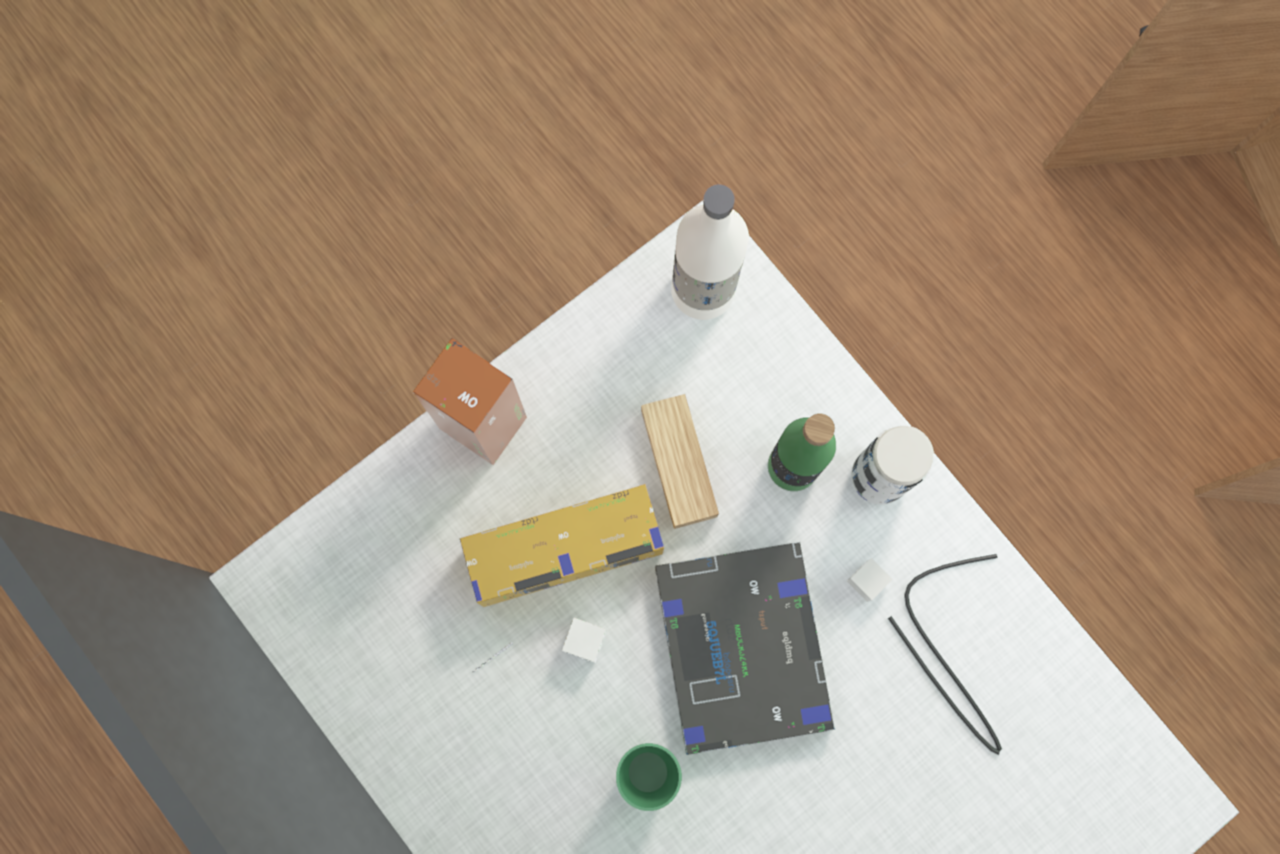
1. Does the cube at (869,580) appear deeper in the image than the spot at pixel (396,173)?
A) No
B) Yes
A)
2. Quick one: depth of the jar at (892,465)?
A) 0.77 meters
B) 1.45 meters
C) 2.71 meters
D) 0.41 meters
B)
3. How far is the box at (744,648) away from the jar at (892,465)?
A) 0.26 meters
B) 0.15 meters
A)
4. Which one is less deep in the scene, the box at (744,648) or the spot at pixel (799,111)?
A) the box at (744,648)
B) the spot at pixel (799,111)
A)
5. Find the depth of the spot at pixel (896,395).
A) 1.18 meters
B) 2.57 meters
B)
